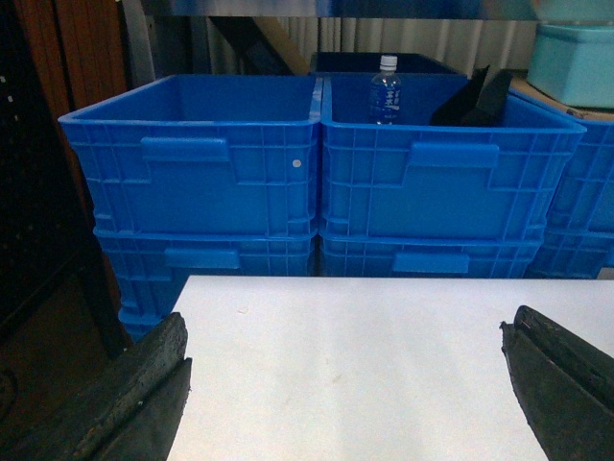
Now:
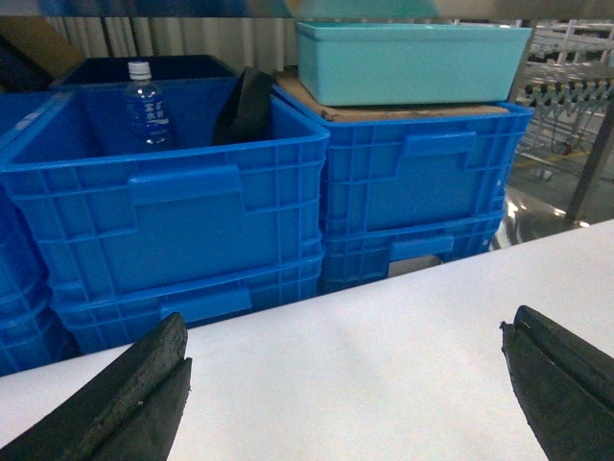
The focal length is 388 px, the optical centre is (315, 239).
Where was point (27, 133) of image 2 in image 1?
[324, 103]
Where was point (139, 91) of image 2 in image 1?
[383, 80]
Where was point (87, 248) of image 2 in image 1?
[362, 194]
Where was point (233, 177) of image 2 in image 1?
[493, 155]
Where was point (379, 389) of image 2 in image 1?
hidden
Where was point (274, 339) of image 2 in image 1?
[490, 302]
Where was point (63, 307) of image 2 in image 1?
[330, 236]
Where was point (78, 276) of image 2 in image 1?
[348, 214]
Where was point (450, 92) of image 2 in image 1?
out of view
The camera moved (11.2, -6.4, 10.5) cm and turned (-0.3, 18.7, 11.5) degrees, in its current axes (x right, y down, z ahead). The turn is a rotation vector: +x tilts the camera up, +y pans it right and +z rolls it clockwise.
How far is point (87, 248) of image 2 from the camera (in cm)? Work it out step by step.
Match in image 1: (362, 194)
Lens distortion: small
With the camera's turn undone = (362, 194) rotated by (0.3, -18.7, -11.5) degrees = (224, 195)
Shift in x = 224 - 87 = 137 px
Pixels from centre = 224 - 315 = -91 px
Depth = (focal length · move right - pixels from centre · move ahead) / shift = (388 · 11.2 - (-91) · 10.5) / 137 = (4345.6 - (-955.5)) / 137 = 5301.1 / 137 = 38.7 cm
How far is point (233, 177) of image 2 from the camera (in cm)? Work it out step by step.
Match in image 1: (493, 155)
Lens distortion: small
With the camera's turn undone = (493, 155) rotated by (0.3, -18.7, -11.5) degrees = (338, 141)
Shift in x = 338 - 233 = 105 px
Pixels from centre = 338 - 315 = 23 px
Depth = (focal length · move right - pixels from centre · move ahead) / shift = (388 · 11.2 - 23 · 10.5) / 105 = (4345.6 - 241.5) / 105 = 4104.1 / 105 = 39.1 cm
